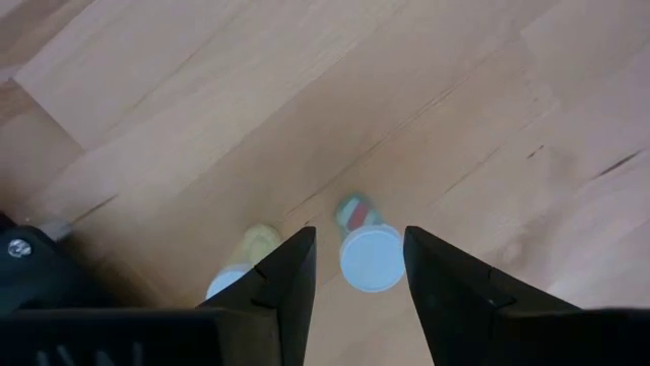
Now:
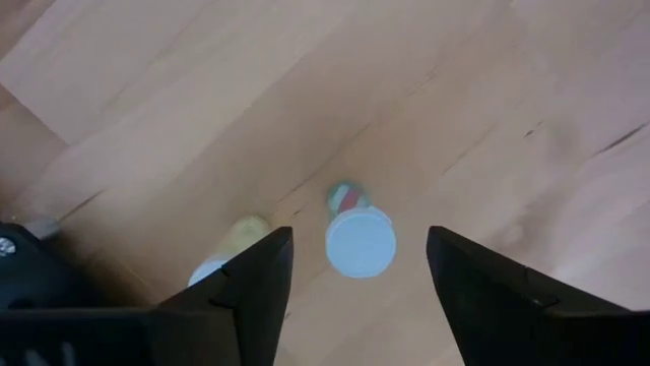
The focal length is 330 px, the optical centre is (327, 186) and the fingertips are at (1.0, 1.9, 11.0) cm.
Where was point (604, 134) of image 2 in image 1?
[602, 158]
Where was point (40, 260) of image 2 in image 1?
[53, 262]
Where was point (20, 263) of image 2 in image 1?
[34, 265]
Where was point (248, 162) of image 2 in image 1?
[262, 172]
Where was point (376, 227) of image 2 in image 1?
[387, 244]
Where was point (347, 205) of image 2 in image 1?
[357, 218]
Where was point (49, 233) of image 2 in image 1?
[62, 235]
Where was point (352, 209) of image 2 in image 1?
[365, 225]
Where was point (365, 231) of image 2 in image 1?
[376, 248]
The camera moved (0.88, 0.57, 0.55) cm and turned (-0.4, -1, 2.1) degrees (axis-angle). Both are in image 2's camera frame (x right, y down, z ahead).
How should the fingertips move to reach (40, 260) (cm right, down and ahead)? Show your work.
Match in image 1: (53, 262)
Lens distortion: small
Without the rotation = (53, 262) rotated by (0.4, 1, -2.1) degrees = (66, 268)
Parallax in x = 66 − 40 = 26 px
Pixels from centre = 66 − 327 = -261 px
Depth = (focal length × move right − pixels from centre × move ahead) ÷ parallax = (330 × 0.88 − (-261) × 0.55) ÷ 26 = (290.4 − (-143.55)) ÷ 26 = 433.95 ÷ 26 = 16.7 cm
Right of the camera ≈ -14.8 cm
Down from the camera ≈ 3.8 cm
From the fingertips = (right, down, depth) − fingertips = (-14.8, 3.8, 16.7) − (1.0, 1.9, 11.0) = (-15.8, 1.9, 5.7) cm
Is that point where the fingertips would close? no
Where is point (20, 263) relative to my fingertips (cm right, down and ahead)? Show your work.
Match in image 1: (34, 265)
Lens distortion: small
Without the rotation = (34, 265) rotated by (0.4, 1, -2.1) degrees = (48, 272)
Parallax in x = 48 − 20 = 28 px
Pixels from centre = 48 − 327 = -279 px
Depth = (focal length × move right − pixels from centre × move ahead) ÷ parallax = (330 × 0.88 − (-279) × 0.55) ÷ 28 = (290.4 − (-153.45)) ÷ 28 = 443.85 ÷ 28 = 15.9 cm
Right of the camera ≈ -15.0 cm
Down from the camera ≈ 3.8 cm
From the fingertips = (right, down, depth) − fingertips = (-15.0, 3.8, 15.9) − (1.0, 1.9, 11.0) = (-16.0, 1.9, 4.9) cm
Is that point where the fingertips would close? no
